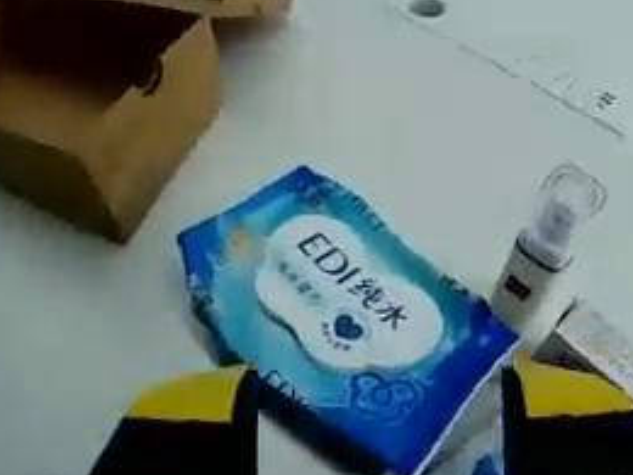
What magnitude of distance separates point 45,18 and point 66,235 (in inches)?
10.32

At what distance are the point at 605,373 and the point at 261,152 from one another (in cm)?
28.3

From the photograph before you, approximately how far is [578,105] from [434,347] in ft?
0.93

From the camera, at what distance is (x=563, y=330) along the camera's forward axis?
0.751 ft

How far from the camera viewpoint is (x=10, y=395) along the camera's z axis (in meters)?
0.28

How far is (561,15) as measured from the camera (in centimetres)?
48.2

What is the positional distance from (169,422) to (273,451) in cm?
19.2

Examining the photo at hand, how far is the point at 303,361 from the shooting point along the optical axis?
0.830 ft

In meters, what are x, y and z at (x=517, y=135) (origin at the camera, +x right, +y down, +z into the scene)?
(0.161, -0.080, 0.384)

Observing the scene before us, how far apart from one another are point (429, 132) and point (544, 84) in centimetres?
13.2

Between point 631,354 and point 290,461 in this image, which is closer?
point 631,354

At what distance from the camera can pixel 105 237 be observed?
0.35 meters

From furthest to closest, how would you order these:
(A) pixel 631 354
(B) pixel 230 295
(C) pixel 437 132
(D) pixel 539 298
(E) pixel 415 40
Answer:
(E) pixel 415 40 → (C) pixel 437 132 → (B) pixel 230 295 → (D) pixel 539 298 → (A) pixel 631 354

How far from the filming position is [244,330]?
0.874 feet

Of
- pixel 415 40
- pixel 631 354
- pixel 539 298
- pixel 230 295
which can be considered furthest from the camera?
pixel 415 40

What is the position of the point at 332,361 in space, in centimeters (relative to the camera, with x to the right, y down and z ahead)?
(0.7, 6.1, 24.9)

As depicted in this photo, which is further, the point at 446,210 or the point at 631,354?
the point at 446,210

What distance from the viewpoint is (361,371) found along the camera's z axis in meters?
0.25

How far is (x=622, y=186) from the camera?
34.8 centimetres

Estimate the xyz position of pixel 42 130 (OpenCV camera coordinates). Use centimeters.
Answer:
(-25.1, -8.6, 41.3)

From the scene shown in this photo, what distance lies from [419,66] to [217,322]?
298 millimetres

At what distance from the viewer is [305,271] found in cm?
28.1

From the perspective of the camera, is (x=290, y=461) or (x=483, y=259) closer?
(x=290, y=461)
